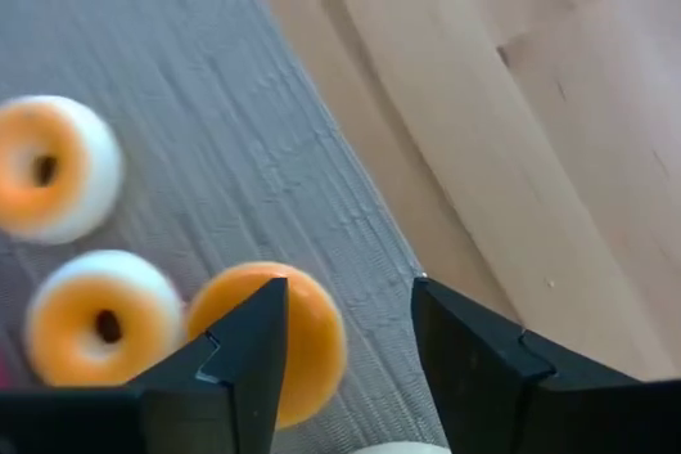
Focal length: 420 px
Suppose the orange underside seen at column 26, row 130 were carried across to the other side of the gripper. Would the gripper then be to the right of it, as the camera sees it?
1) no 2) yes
1)
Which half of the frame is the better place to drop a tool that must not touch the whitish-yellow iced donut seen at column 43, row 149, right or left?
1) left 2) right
2)
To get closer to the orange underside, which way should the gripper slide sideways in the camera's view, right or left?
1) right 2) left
2)
